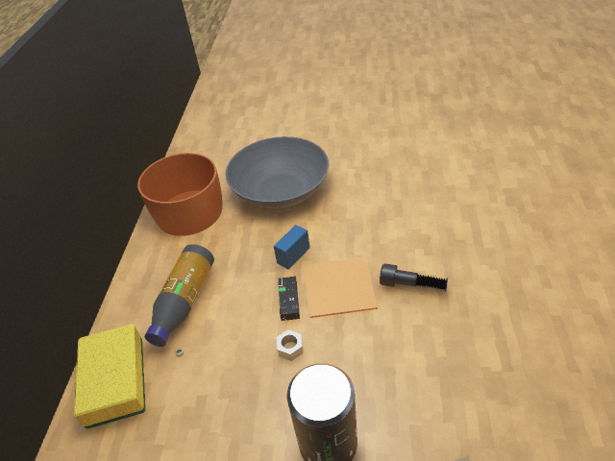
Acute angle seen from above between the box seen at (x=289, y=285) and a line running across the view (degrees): 85
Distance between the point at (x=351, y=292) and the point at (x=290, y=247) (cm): 11
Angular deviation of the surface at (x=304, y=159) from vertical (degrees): 43
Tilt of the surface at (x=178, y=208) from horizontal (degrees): 89
